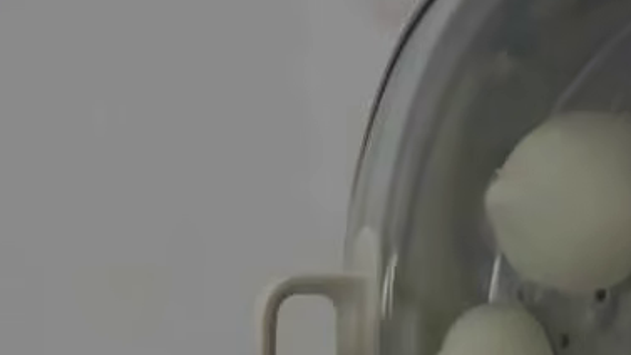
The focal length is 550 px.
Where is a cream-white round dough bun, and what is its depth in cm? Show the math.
Position in the image: (571, 196)
Opposite edges: (572, 113), (572, 292)
Apparent span = 292 - 113 = 179 px
True span: about 7.8 cm
Depth = focal length * true span / apparent span = 550 * 7.8 / 179 = 24.0 cm
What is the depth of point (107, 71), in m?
0.55
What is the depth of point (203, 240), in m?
0.55
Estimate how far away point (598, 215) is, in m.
0.22
